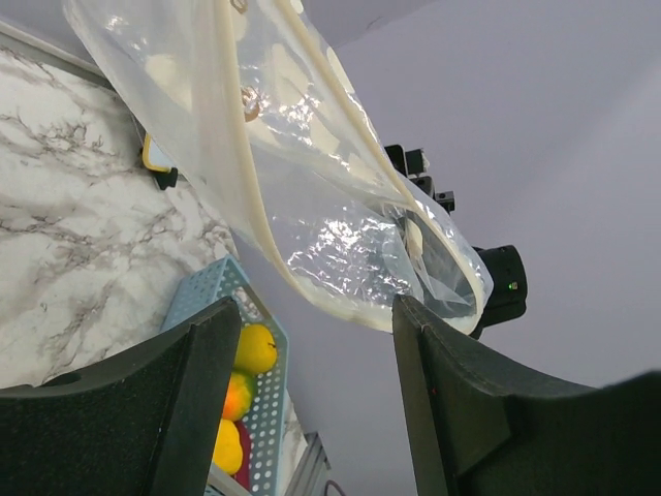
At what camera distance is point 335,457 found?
893mm

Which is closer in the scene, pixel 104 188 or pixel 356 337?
pixel 104 188

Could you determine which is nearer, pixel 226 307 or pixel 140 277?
pixel 226 307

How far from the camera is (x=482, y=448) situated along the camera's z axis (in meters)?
0.065

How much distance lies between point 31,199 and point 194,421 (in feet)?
1.376

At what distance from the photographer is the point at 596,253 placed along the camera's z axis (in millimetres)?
717

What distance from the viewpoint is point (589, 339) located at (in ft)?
2.411

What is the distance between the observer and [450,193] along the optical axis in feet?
1.175

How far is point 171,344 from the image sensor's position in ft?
0.311

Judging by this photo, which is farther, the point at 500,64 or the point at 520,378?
the point at 500,64

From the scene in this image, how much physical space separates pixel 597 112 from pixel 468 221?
0.930 feet

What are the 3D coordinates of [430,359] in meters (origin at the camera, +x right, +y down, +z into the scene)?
(0.024, 0.026, 0.100)

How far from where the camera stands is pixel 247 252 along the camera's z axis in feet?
2.826

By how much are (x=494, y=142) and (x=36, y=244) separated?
28.01 inches

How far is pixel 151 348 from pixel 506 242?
2.473ft

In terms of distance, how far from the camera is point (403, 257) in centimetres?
18.0

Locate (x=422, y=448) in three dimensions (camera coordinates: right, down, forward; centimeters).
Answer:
(2.4, 5.3, 10.9)
